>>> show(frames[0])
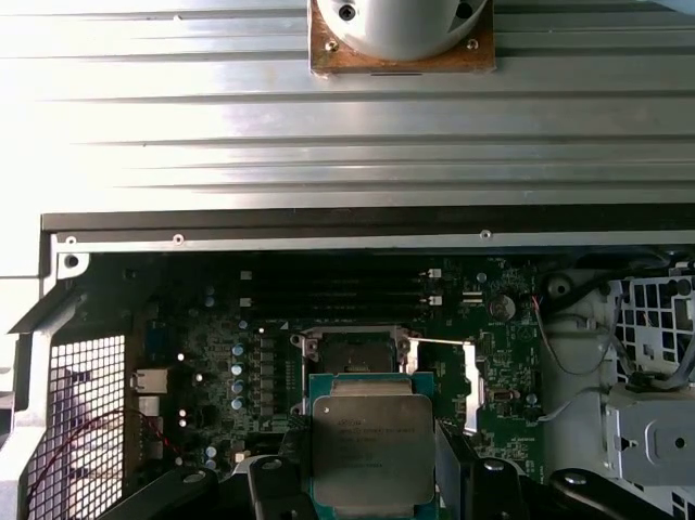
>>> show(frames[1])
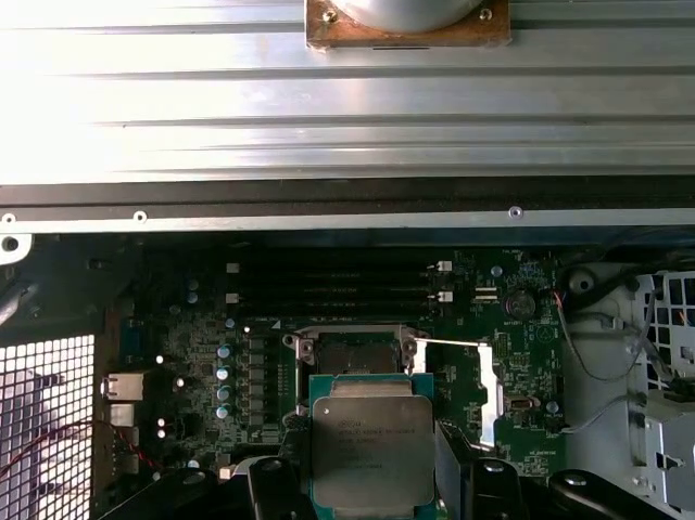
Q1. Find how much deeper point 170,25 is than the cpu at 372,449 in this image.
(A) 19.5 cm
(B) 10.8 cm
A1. (A) 19.5 cm

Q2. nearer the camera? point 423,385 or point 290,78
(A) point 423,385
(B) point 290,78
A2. (A) point 423,385

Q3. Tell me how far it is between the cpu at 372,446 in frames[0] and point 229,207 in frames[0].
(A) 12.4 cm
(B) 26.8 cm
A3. (B) 26.8 cm

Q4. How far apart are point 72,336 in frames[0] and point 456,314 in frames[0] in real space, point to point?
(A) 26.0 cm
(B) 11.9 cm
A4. (A) 26.0 cm

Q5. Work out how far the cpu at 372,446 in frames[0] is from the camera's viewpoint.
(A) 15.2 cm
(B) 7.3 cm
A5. (A) 15.2 cm

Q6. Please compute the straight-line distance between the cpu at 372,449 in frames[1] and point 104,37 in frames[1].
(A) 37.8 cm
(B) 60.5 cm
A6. (A) 37.8 cm

